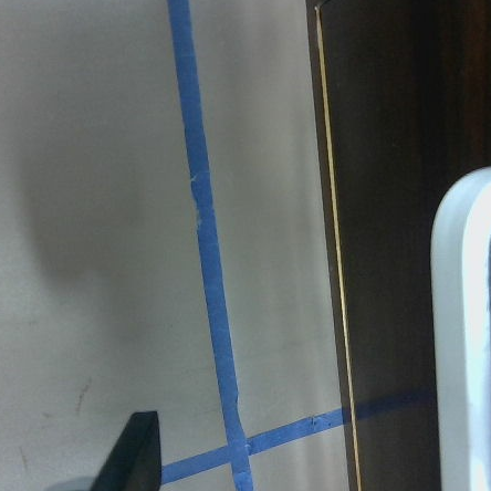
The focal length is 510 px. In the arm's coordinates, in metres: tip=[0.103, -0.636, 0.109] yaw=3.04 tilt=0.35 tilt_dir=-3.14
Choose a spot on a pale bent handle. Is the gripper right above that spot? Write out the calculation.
Pale bent handle: at (468, 335)
Going straight down, the gripper lands at: (224, 334)
Offset right in the picture ≈ 0.023 m
Offset up in the picture ≈ 0.035 m
Picture right, in the arm's axes = (cos(yaw), sin(yaw)) = (cos(3.04), sin(3.04)) = (-0.995, 0.101)
Picture up, in the arm's axes = (-sin(yaw), cos(yaw)) = (-0.101, -0.995)
Move = offset right * picture right + offset up * picture up = 0.023 * (-0.995, 0.101) + 0.035 * (-0.101, -0.995) = (-0.026, -0.033) m
New position = tip + move = (0.103, -0.636) + (-0.026, -0.033) = (0.077, -0.669) m
Length of the move = sqrt((-0.026)^2 + (-0.033)^2) = 0.042 m
Lined up (within 0.02 m)? 0.042 >= 0.02, so no
